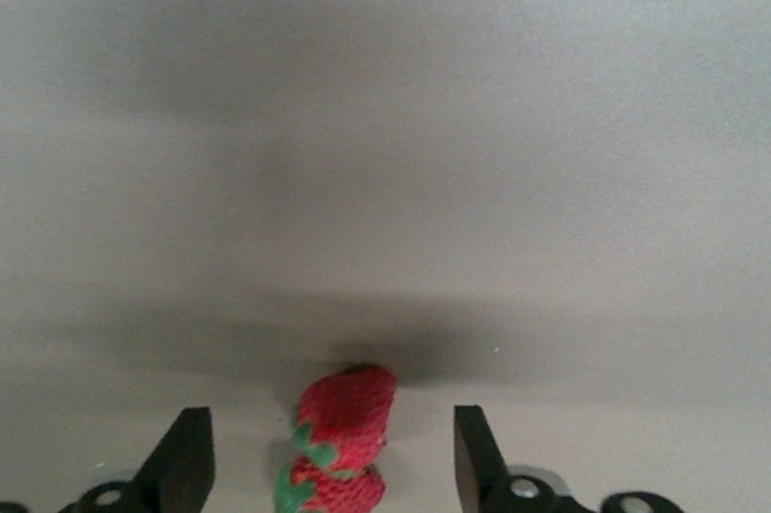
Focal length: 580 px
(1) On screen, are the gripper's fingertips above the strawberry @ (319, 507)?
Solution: yes
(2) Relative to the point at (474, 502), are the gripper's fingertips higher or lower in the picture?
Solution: higher
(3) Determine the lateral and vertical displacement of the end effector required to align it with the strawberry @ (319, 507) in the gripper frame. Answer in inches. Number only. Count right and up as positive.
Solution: [-0.2, -1.3]
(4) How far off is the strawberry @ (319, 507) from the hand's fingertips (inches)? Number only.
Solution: 1.5
